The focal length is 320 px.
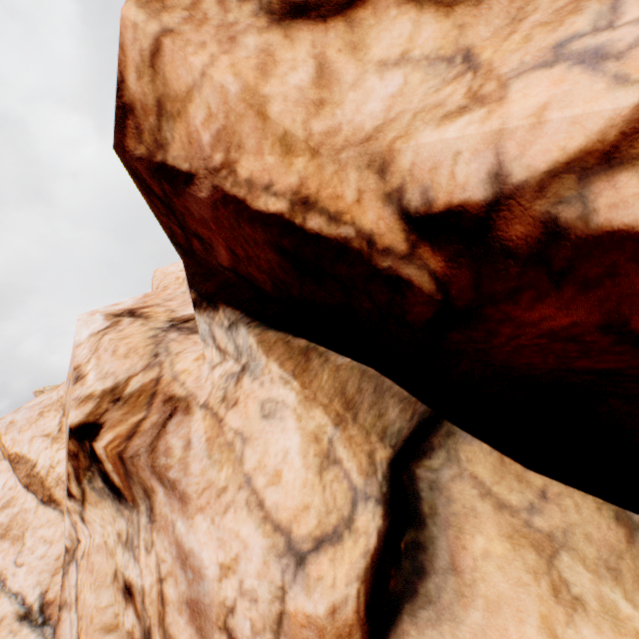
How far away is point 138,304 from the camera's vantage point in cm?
769

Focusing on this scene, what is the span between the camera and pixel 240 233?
12.5 feet

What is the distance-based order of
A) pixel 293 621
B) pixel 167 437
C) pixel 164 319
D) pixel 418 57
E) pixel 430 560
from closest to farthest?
pixel 293 621 < pixel 418 57 < pixel 430 560 < pixel 167 437 < pixel 164 319

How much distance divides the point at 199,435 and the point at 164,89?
161 inches

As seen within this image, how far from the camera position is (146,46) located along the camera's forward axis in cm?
329

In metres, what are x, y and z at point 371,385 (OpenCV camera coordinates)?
(0.70, 0.88, 4.25)

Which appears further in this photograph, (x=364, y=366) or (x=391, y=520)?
(x=364, y=366)

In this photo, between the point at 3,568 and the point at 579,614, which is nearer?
the point at 579,614

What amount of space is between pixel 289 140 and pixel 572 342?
3250 millimetres

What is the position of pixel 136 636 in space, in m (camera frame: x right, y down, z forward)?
(-2.56, 4.43, 4.46)

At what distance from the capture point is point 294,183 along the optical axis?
10.9 ft

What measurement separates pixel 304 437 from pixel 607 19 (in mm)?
4388

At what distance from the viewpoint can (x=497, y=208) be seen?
7.99 ft

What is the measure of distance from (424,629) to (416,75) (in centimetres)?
525

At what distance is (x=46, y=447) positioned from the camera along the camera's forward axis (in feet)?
41.5

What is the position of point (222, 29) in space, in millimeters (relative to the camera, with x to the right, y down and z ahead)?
(-981, -2924, 3221)

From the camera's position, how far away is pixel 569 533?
3.33 meters

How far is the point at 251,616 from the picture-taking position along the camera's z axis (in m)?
3.10

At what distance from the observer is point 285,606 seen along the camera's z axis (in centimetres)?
285

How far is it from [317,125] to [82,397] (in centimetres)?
543

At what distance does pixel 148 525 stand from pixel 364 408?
3.37 metres

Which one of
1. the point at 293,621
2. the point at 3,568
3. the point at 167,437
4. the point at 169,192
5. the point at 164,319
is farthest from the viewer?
the point at 3,568

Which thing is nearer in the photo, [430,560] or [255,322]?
[430,560]
